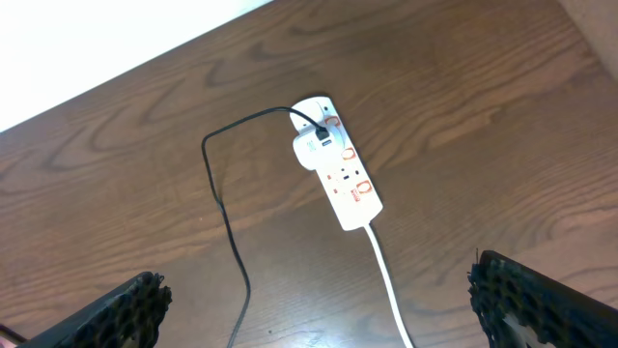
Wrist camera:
How distant is the point at (449, 101) from the white adapter at (314, 149)? 22.5 centimetres.
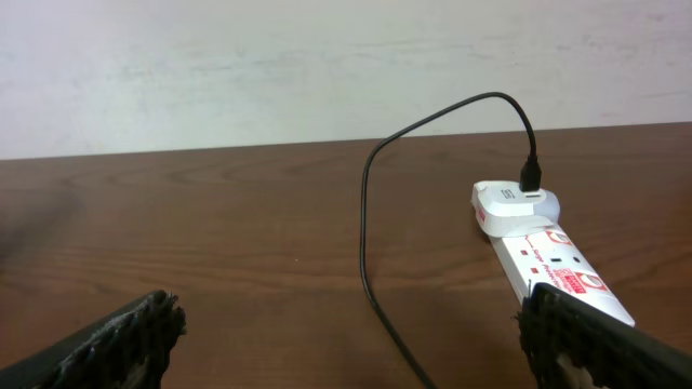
How distant is the white adapter at (514, 203) from the point at (640, 42)? 41.7 centimetres.
